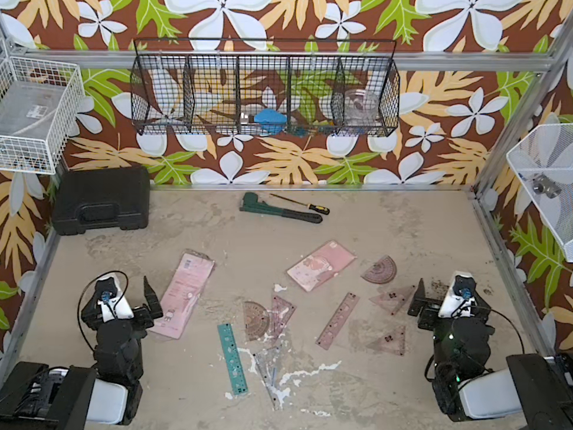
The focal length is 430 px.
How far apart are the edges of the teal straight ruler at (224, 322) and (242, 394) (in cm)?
15.9
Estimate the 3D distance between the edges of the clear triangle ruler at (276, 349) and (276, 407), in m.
0.116
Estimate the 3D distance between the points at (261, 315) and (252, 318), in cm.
2.2
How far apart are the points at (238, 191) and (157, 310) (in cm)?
49.3
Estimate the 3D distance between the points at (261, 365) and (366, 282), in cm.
32.7
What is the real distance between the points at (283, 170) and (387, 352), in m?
0.567
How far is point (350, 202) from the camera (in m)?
1.204
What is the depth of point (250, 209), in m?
1.170
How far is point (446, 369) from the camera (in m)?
0.744
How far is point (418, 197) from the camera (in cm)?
122.7
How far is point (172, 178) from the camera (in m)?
1.256
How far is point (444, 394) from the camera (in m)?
0.711
